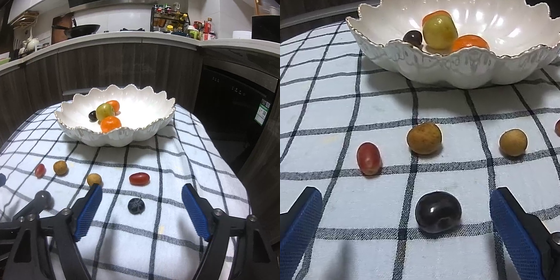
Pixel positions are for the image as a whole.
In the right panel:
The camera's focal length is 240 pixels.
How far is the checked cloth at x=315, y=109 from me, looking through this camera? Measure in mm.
252 mm.
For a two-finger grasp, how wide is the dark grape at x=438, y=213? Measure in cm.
2.8 cm.
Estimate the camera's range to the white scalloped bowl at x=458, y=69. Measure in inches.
7.7 in.
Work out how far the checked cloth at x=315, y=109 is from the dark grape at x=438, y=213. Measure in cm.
18.2 cm.
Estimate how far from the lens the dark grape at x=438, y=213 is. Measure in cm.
13.2 cm.
